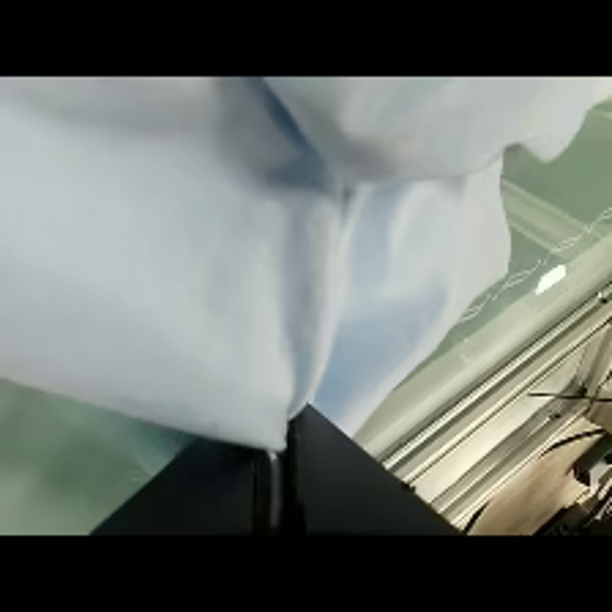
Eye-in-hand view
The actual distance between pixel [484, 359] and pixel [479, 356] is close to 1.0cm.
Pixel [525, 465] has a depth from the camera of 49.6cm.
Taking depth into account, pixel [498, 334] and pixel [591, 258] are 7.2cm apart.
